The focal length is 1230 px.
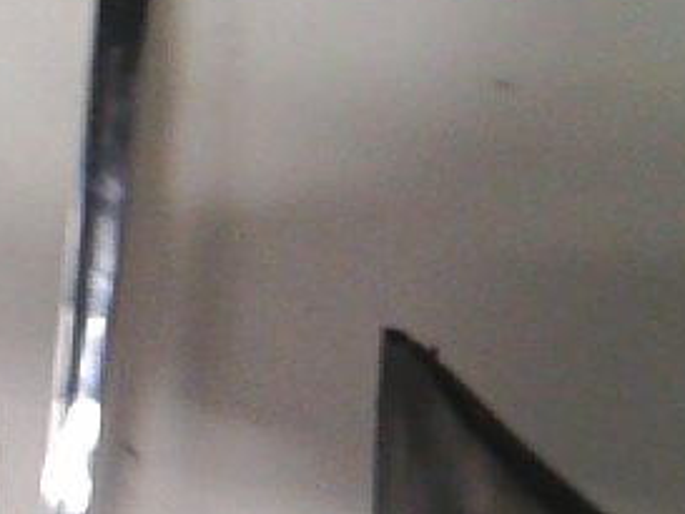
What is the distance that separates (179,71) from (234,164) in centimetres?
1.4

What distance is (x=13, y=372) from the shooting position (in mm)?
167

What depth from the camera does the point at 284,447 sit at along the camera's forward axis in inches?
6.68

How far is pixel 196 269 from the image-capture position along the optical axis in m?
0.17

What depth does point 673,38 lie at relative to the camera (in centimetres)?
15.8

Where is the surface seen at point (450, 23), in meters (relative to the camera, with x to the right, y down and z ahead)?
(0.014, -0.030, 0.158)

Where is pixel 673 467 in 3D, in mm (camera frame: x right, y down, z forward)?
(41, 26, 169)

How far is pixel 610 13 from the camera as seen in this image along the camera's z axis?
158mm

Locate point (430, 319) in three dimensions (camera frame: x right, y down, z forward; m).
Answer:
(0.011, 0.008, 0.166)

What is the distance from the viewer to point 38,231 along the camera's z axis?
0.16m

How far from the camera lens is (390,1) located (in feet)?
0.52

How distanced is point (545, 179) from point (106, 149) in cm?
5.7

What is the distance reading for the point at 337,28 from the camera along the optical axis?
0.520 feet

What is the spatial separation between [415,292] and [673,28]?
4.6cm

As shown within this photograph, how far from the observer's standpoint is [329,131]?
161mm

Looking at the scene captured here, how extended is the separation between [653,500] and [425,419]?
0.245 feet

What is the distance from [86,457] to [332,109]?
0.06m
